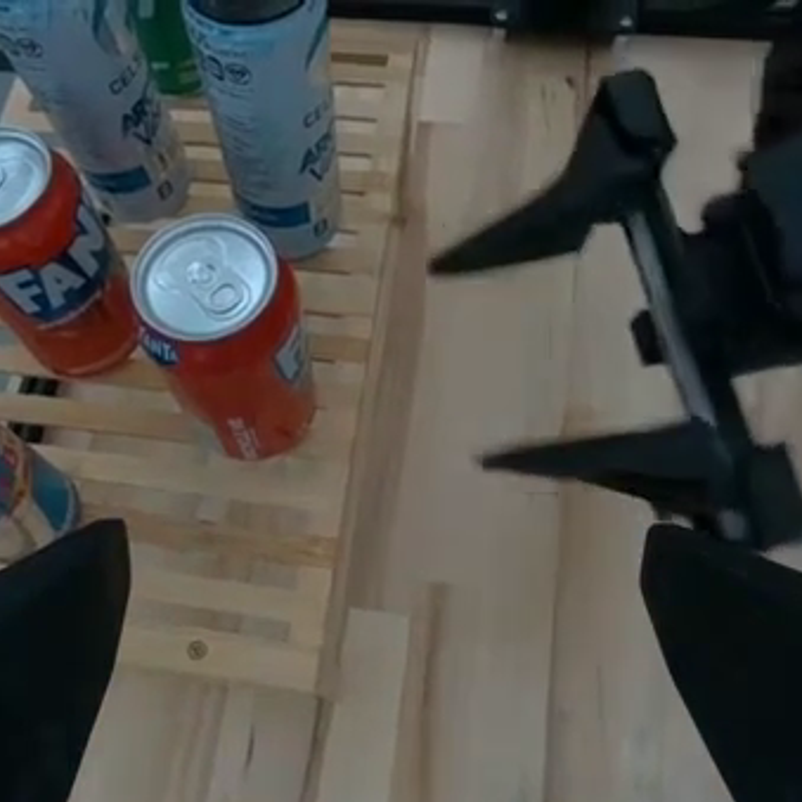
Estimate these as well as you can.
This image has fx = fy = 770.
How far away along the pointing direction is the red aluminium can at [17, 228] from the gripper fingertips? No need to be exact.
Roughly 212 millimetres ahead of the tips.
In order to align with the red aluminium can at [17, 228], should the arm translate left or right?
Hmm, left.
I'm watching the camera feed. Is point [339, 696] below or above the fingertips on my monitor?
In the shot, point [339, 696] is below the fingertips.
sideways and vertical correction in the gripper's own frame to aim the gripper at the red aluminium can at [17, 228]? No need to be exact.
Go 136 millimetres left and 29 millimetres up.
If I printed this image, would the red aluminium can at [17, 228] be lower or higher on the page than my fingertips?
In the image, the red aluminium can at [17, 228] appears higher than the fingertips.
